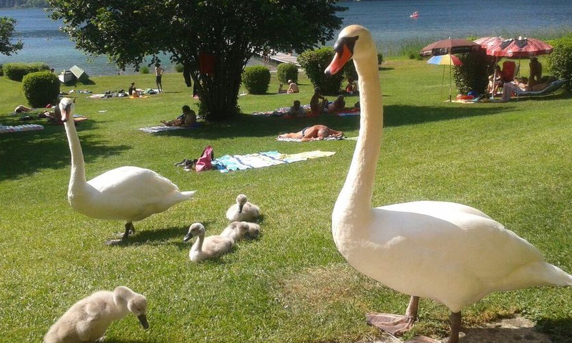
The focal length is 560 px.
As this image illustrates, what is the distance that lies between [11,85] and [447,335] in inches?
1396

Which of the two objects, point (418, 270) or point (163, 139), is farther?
point (163, 139)

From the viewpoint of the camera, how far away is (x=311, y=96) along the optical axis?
26.9m

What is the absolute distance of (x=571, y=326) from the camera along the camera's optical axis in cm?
418

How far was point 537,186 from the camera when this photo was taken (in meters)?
7.52

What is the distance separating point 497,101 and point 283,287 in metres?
18.6

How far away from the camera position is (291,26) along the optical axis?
1829 cm

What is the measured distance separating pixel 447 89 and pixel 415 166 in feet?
55.8

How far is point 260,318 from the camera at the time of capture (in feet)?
14.8

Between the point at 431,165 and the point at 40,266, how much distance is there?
661cm

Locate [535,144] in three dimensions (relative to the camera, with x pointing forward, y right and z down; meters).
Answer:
(10.58, 4.70, -0.51)

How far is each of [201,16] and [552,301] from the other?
1597 cm

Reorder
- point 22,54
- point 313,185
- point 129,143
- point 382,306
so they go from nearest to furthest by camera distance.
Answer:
point 382,306 → point 313,185 → point 129,143 → point 22,54

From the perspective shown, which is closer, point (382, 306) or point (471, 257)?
point (471, 257)

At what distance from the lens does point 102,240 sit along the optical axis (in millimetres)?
7485

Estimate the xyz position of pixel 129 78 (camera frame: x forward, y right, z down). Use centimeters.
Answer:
(4055, -1143, -681)

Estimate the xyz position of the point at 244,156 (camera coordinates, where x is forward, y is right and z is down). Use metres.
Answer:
(14.12, -1.05, -0.37)

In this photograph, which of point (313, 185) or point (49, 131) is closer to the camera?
point (313, 185)

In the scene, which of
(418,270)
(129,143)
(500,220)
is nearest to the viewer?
(418,270)

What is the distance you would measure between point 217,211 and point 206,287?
11.3ft

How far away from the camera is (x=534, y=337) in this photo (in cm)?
410

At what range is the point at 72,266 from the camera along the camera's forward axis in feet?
20.1

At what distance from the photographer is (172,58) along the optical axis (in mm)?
21062
